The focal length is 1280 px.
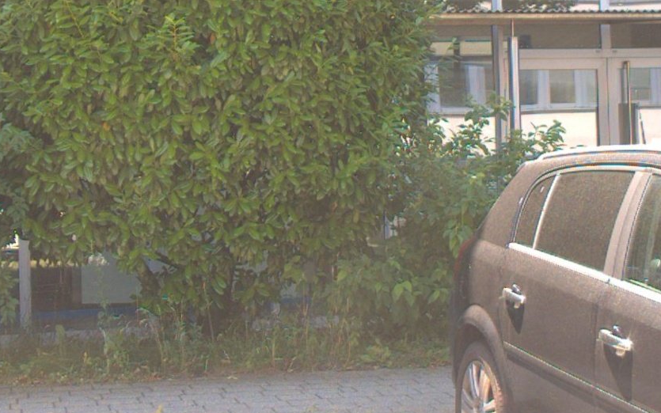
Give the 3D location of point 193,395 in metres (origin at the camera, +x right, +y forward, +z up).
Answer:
(-0.83, 7.80, -1.09)

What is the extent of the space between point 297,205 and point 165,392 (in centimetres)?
173

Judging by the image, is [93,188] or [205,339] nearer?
[205,339]

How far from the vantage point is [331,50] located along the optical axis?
857 cm

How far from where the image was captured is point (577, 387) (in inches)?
190

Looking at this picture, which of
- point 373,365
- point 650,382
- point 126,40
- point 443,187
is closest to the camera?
point 650,382

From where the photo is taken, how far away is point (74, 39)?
26.3 ft

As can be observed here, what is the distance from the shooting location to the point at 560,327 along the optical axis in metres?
5.02

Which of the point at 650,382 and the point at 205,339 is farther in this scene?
the point at 205,339

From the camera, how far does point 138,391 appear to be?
7.62 meters

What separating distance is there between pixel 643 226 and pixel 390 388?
3.50 meters

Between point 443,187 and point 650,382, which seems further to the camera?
point 443,187

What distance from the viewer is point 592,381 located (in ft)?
15.4

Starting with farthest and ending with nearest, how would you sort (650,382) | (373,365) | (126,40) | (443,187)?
1. (443,187)
2. (373,365)
3. (126,40)
4. (650,382)

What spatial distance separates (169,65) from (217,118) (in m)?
0.57

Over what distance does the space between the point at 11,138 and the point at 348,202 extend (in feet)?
7.55

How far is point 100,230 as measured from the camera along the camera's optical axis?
27.5ft

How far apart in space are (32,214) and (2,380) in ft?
3.39

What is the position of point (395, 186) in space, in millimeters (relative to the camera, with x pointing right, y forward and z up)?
(441, 8760, 133)

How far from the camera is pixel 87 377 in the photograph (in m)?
7.97

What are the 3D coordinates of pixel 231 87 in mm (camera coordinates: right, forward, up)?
(-635, 8135, 725)

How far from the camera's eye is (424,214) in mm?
9288

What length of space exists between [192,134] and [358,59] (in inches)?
48.2
